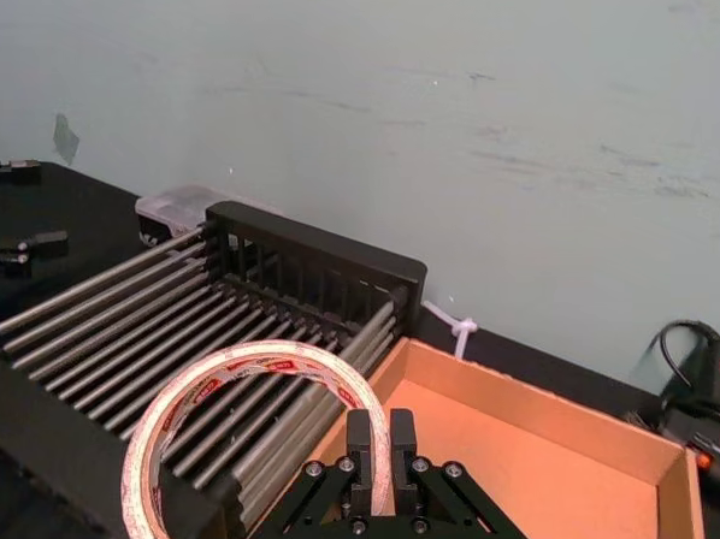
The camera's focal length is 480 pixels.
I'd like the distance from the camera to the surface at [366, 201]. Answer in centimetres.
Depth: 48.0 centimetres.
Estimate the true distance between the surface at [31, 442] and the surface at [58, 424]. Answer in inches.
roughly 0.5 inches
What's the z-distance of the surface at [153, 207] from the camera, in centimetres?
Its depth is about 52.9 centimetres.
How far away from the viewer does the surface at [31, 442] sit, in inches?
Somewhere near 8.4 inches.
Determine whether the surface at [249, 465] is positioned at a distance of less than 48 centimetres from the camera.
yes
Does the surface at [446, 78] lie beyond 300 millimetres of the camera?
yes
